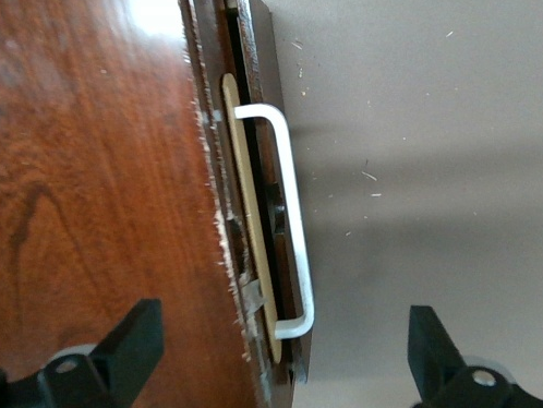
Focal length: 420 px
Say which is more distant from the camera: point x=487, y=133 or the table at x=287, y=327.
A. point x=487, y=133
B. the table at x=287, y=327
A
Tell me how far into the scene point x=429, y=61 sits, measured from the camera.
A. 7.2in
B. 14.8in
B
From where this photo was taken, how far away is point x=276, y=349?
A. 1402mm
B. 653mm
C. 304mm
C
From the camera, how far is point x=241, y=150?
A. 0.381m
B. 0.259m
B
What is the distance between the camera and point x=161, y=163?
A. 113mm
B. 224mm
B
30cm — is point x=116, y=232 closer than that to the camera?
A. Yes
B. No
A
